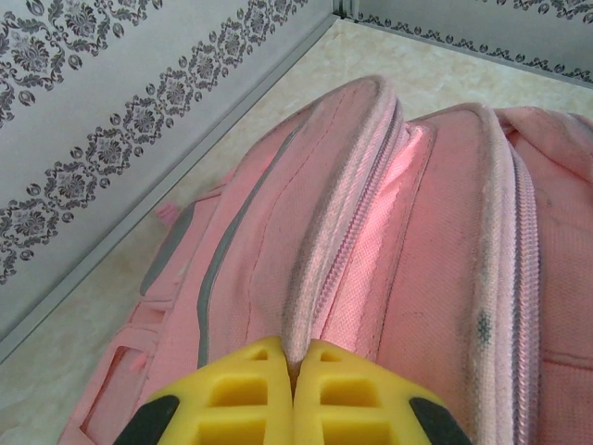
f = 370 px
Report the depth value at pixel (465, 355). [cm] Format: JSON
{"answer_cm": 8.9}
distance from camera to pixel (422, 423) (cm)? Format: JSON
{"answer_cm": 5.7}
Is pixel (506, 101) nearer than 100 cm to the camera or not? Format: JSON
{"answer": true}
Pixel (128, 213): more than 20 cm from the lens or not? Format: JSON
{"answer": true}
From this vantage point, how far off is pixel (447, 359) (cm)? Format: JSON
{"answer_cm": 9.2}
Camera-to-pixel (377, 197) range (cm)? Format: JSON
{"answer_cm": 12.2}
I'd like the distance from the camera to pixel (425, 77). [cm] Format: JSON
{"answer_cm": 55.0}
